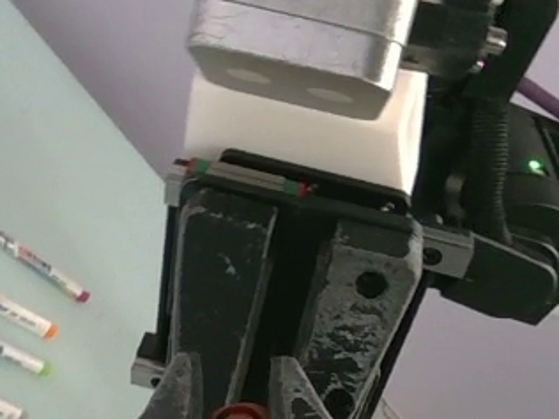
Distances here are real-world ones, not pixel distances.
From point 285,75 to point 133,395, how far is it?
0.464m

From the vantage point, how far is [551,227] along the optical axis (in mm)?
274

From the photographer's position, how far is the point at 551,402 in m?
0.830

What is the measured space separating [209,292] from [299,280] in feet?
0.081

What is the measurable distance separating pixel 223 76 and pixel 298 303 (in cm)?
6.2

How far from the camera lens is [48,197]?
2.051ft

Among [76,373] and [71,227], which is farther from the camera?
[71,227]

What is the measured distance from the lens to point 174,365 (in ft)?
0.425

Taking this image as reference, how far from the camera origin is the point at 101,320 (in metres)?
0.593

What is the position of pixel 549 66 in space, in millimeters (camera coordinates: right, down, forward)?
(239, -126, 698)

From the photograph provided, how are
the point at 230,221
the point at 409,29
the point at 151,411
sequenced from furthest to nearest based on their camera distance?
the point at 230,221, the point at 409,29, the point at 151,411

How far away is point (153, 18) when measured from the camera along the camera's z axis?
760 mm

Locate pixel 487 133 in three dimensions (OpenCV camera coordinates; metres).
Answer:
(0.068, -0.025, 0.257)

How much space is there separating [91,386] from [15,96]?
0.889ft

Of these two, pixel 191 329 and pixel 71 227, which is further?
pixel 71 227

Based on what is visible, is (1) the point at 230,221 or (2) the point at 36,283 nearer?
(1) the point at 230,221

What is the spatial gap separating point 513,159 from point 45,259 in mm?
398

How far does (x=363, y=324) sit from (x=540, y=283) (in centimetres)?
11.3

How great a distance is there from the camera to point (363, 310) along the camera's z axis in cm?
18.3

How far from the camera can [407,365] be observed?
2.812ft

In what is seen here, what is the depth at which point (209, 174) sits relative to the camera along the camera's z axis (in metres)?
0.189

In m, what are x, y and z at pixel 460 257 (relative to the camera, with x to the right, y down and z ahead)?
(0.047, 0.013, 0.201)

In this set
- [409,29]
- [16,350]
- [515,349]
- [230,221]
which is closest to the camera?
[409,29]
